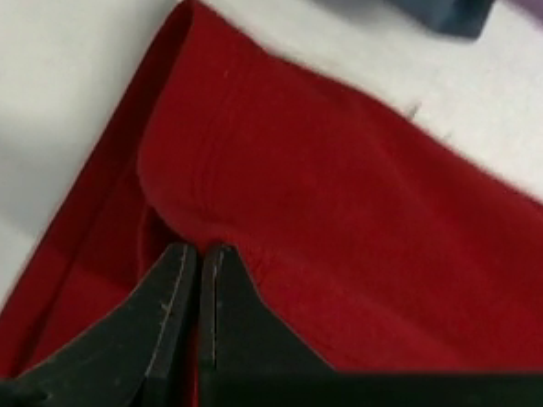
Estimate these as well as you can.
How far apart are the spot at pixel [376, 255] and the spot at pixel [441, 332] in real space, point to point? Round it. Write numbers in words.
four centimetres

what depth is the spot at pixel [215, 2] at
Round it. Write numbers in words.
twenty-three centimetres

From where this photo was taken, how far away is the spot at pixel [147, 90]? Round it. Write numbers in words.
twenty-two centimetres

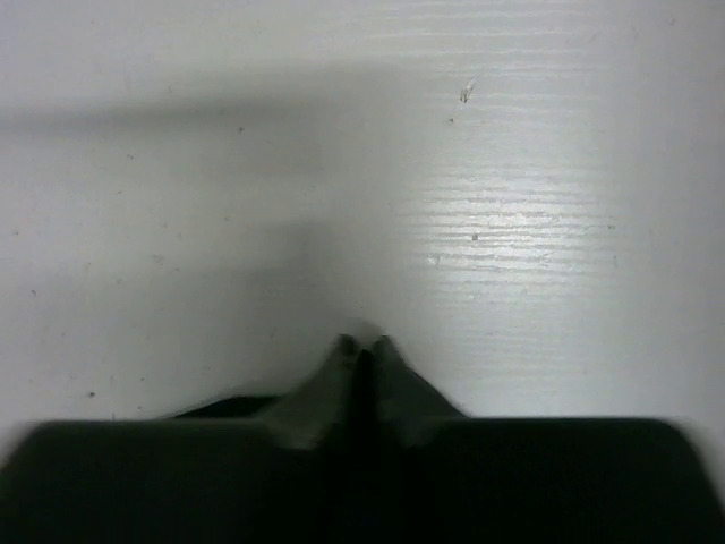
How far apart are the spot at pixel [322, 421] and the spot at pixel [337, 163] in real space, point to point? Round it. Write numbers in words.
nine centimetres

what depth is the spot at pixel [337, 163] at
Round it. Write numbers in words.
fifteen centimetres

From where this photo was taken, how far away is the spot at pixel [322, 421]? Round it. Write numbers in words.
eight centimetres

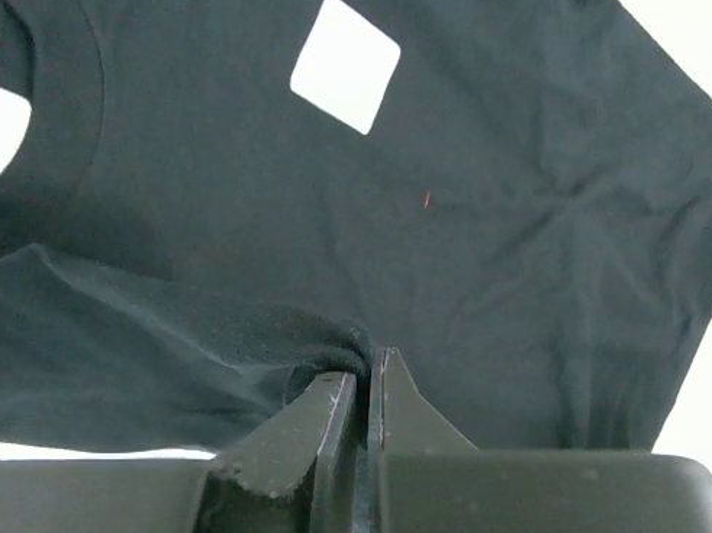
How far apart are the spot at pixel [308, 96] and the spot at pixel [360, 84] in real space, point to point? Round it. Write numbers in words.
three centimetres

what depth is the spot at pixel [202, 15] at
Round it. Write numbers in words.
twenty-six centimetres

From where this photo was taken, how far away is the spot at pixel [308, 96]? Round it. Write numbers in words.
twenty-nine centimetres

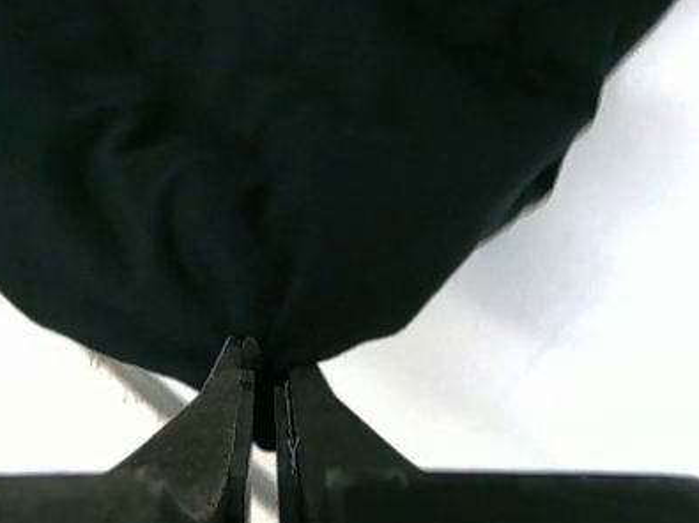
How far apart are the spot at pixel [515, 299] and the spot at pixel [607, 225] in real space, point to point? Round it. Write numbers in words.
five centimetres

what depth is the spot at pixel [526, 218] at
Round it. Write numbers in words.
thirty-one centimetres

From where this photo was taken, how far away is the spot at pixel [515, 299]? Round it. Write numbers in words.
thirty-two centimetres

